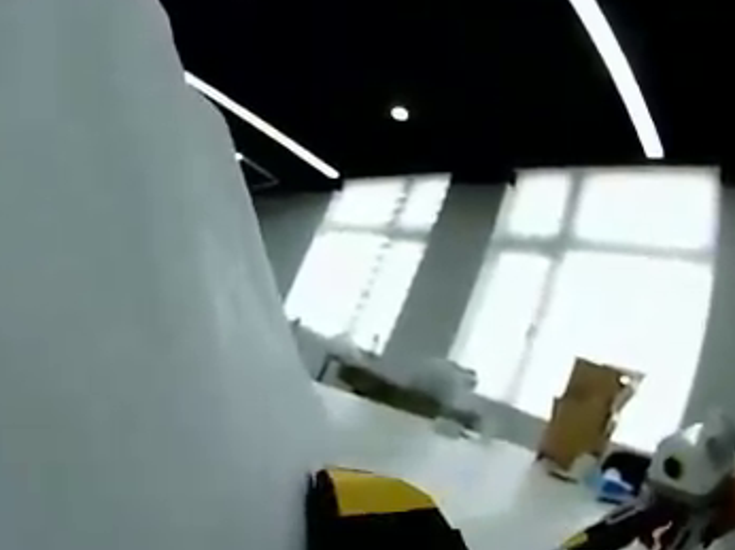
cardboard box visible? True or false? True.
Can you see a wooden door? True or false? False.
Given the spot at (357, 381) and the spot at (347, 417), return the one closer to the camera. The spot at (347, 417).
